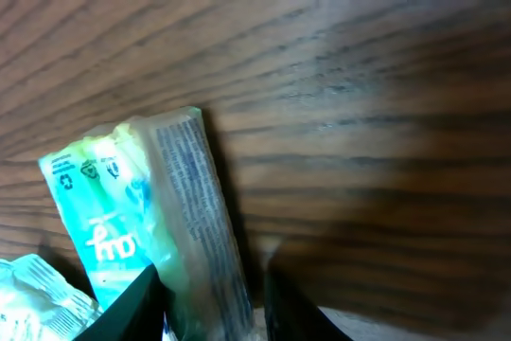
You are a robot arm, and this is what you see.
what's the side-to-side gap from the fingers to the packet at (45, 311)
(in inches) Left: 3.0 in
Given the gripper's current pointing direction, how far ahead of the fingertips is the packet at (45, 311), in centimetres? About 2.2 cm
